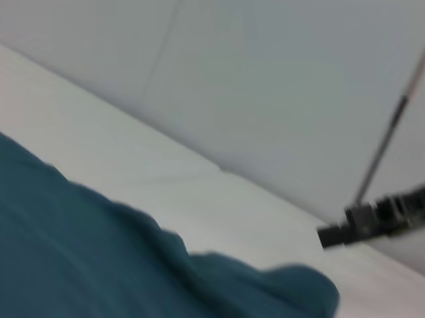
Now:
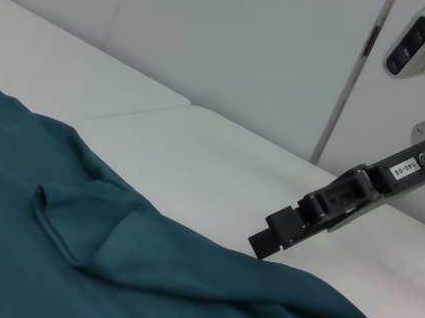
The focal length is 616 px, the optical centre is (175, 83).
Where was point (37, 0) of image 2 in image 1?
[75, 67]
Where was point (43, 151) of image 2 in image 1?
[84, 220]
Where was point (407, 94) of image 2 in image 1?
out of view
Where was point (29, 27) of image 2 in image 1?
[68, 95]
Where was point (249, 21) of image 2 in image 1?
[281, 86]
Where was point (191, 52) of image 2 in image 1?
[225, 116]
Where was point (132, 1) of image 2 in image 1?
[167, 67]
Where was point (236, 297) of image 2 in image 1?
out of view
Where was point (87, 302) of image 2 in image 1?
out of view
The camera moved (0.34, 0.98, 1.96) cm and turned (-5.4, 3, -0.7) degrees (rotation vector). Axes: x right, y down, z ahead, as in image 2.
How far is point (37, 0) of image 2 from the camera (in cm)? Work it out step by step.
Match in image 1: (75, 67)
Lens distortion: small
With the camera's turn undone = (75, 67) rotated by (5.4, -3, 0.7) degrees = (41, 7)
Parallax in y = 7 - 0 = 7 px, too small to triangulate
Depth ≈ 109.9 cm
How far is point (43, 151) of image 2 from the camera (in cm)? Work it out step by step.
Match in image 1: (84, 220)
Lens distortion: small
With the camera's turn undone = (84, 220) rotated by (5.4, -3, 0.7) degrees = (51, 160)
Parallax in y = 160 - 151 = 9 px, too small to triangulate
Depth ≈ 55.1 cm
